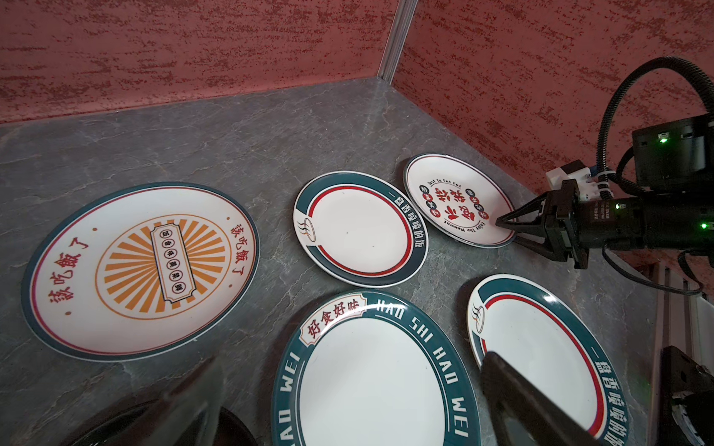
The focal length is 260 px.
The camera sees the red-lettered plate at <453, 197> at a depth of 18.0 inches.
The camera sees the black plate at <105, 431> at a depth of 6.6 inches.
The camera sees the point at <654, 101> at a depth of 17.2 inches.
